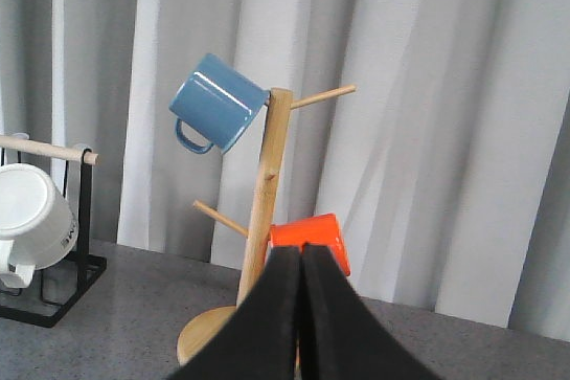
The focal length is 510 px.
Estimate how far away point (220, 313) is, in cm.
59.4
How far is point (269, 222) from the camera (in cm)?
51.3
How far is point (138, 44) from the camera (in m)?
0.621
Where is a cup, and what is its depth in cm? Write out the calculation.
Position in the image: (217, 102)
Edges: (180, 87), (243, 131)
Size in the image = √((243 − 180)² + (131 − 87)²) = 77 px
Physical size ≈ 6.7 cm
Distance from the camera = focal length × physical size ÷ size in the image = 510 × 6.7 ÷ 77 = 44.4 cm
